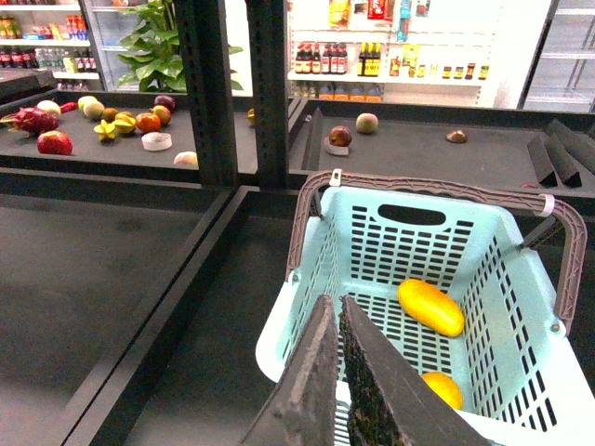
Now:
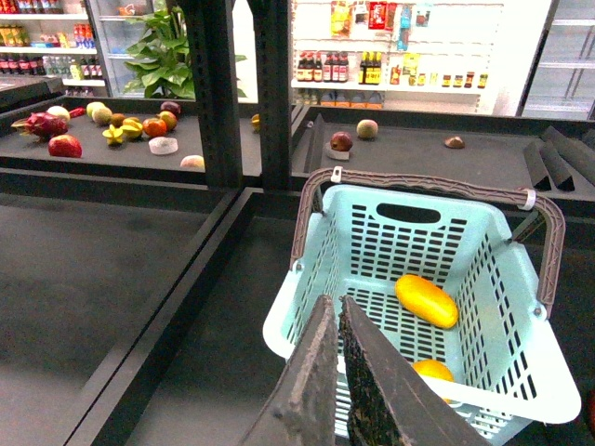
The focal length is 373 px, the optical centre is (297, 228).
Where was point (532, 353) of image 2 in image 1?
[549, 374]
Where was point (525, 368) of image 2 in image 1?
[542, 390]
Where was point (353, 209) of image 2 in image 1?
[353, 210]
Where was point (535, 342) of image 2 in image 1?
[553, 361]
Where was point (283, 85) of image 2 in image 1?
[278, 80]
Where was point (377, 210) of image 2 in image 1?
[379, 211]
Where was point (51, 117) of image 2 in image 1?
[41, 112]
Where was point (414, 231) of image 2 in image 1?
[417, 234]
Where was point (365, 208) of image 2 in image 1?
[366, 209]
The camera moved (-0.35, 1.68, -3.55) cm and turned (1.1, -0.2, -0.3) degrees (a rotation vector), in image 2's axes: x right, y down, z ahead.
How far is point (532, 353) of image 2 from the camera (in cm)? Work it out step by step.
In image 1: (549, 374)
Lens distortion: small
Without the rotation = (549, 374) rotated by (-1.1, 0.2, 0.3) degrees = (552, 384)
Disparity in y = 384 − 353 = 31 px
Pixels from centre = 384 − 228 = 156 px
Depth = (focal length × move down − pixels from centre × move ahead) ÷ disparity = (373 × 1.68 − 156 × (-3.55)) ÷ 31 = (626.64 − (-553.8)) ÷ 31 = 1180.44 ÷ 31 = 38.1 cm
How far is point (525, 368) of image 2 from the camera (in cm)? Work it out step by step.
In image 1: (542, 390)
Lens distortion: small
Without the rotation = (542, 390) rotated by (-1.1, 0.2, 0.3) degrees = (545, 400)
Disparity in y = 400 − 368 = 32 px
Pixels from centre = 400 − 228 = 172 px
Depth = (focal length × move down − pixels from centre × move ahead) ÷ disparity = (373 × 1.68 − 172 × (-3.55)) ÷ 32 = (626.64 − (-610.6)) ÷ 32 = 1237.24 ÷ 32 = 38.7 cm
